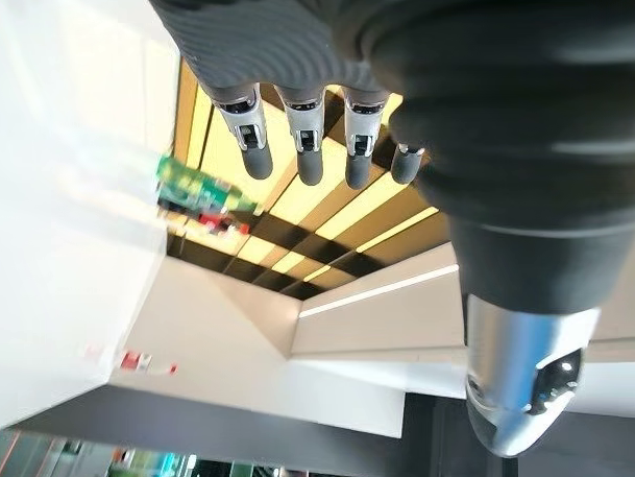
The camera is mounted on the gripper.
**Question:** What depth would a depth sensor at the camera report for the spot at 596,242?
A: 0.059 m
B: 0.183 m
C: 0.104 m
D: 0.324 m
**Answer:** A

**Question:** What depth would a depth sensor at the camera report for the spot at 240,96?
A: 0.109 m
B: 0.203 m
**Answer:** A

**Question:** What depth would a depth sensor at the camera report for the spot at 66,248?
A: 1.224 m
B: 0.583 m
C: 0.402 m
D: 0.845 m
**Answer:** C

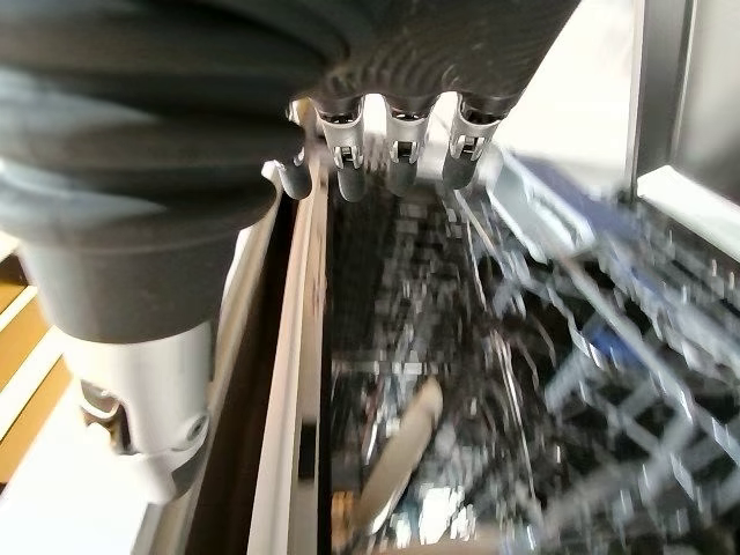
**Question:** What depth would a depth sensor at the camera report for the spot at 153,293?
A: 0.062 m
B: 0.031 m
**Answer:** A

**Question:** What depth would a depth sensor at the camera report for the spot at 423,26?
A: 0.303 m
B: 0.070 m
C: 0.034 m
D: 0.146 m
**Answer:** B

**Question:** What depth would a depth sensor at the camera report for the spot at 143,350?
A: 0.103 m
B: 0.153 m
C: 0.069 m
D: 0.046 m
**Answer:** C

